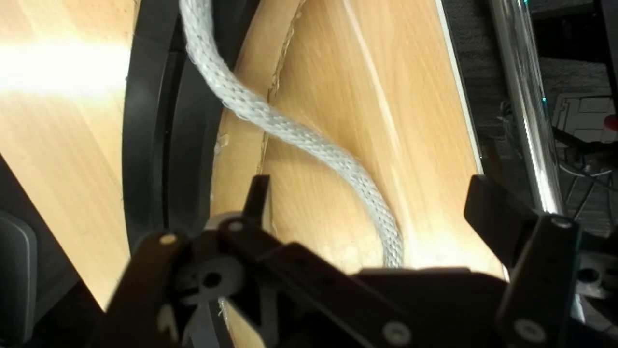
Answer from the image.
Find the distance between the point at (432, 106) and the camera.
27.8cm
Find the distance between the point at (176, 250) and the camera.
10.0cm
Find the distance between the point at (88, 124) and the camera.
35.8cm
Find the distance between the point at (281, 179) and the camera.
32.3cm
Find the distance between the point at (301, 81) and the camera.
29.7cm
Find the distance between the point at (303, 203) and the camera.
32.5cm
